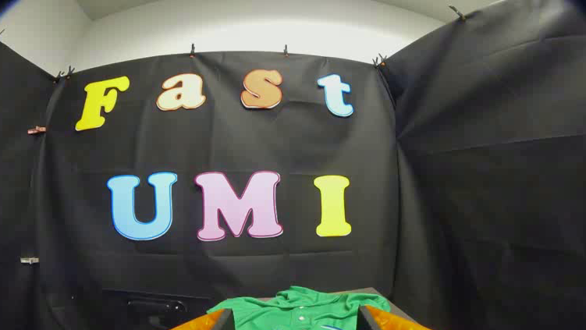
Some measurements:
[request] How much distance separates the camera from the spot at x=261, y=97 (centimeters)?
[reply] approx. 116.5 cm
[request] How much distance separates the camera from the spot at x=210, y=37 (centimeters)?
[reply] approx. 122.5 cm
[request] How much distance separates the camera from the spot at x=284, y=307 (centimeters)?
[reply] approx. 43.7 cm
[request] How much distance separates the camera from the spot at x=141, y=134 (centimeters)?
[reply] approx. 99.1 cm
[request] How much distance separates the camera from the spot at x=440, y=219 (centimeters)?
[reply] approx. 88.9 cm
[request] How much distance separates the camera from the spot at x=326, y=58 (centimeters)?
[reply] approx. 132.2 cm
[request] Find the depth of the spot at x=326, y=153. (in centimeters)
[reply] approx. 115.1 cm
